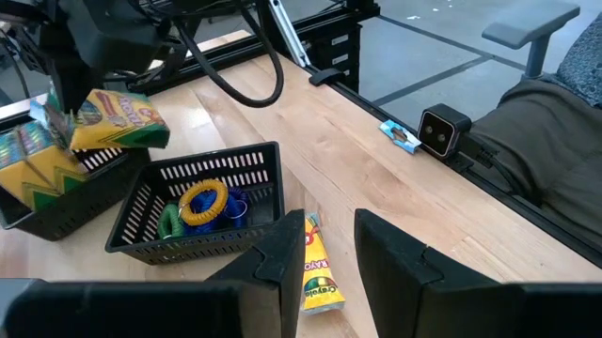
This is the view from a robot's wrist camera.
So how far away from us is the yellow-green crayon box at pixel 57,164 in this picture?
A) 60.1 centimeters
B) 32.0 centimeters
B)
Tell me how far into the scene the small packet at pixel 324,299 sits, measured from the camera.
A) 12.1 centimeters
B) 23.4 centimeters
C) 6.3 centimeters
D) 3.2 centimeters
B)
How far should the jaws open to grab the yellow-green crayon box at pixel 57,164?
A) 12.7 centimeters
B) 3.2 centimeters
C) 25.4 centimeters
D) 6.3 centimeters
B)
